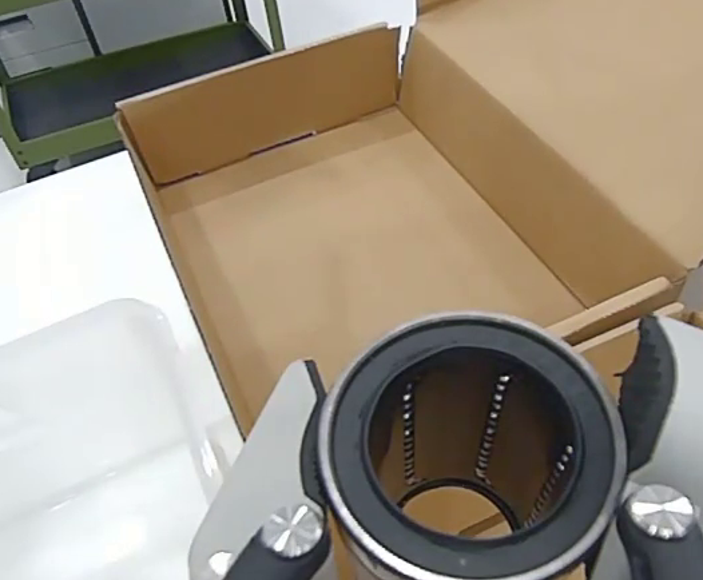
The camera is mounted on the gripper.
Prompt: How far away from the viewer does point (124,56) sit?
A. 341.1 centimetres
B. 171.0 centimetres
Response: B

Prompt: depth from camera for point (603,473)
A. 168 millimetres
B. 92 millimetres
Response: B

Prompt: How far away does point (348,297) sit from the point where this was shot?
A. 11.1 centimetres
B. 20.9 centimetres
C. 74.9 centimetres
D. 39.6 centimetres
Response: D

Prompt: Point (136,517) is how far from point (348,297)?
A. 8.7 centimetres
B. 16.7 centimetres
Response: B

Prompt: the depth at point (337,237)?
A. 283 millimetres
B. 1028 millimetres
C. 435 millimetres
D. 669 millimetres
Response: C

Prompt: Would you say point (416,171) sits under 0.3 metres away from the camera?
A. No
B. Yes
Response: A

